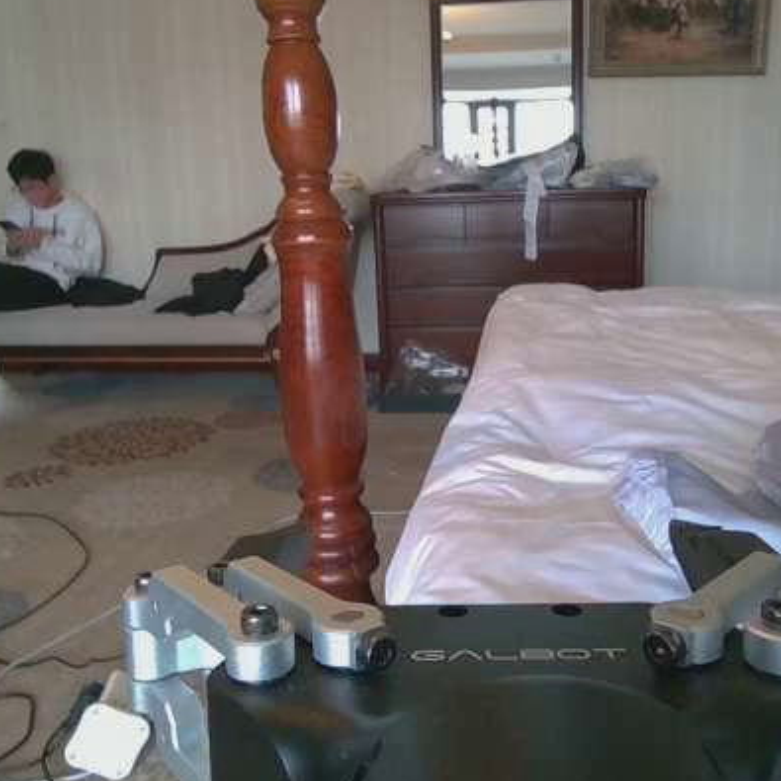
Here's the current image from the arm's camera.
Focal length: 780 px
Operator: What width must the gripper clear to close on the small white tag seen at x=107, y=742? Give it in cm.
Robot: 10.5 cm
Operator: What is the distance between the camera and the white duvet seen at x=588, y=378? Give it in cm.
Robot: 97.2 cm
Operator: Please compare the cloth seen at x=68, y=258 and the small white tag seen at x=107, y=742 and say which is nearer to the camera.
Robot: the small white tag
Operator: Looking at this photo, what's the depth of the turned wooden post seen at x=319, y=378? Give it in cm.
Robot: 86.3 cm
